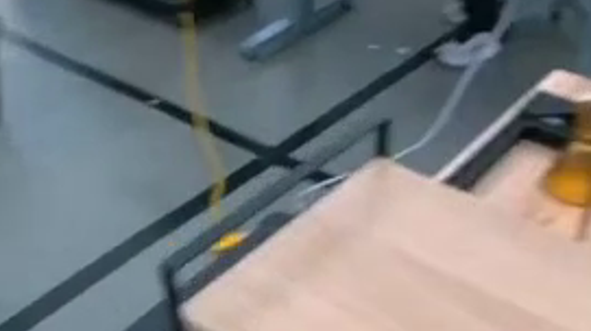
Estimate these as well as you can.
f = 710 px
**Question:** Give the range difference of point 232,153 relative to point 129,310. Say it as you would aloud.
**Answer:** Fifty-eight centimetres.

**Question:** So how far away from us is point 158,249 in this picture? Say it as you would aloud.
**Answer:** One hundred ninety-two centimetres.

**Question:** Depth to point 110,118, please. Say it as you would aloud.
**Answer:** Two hundred fifty centimetres.

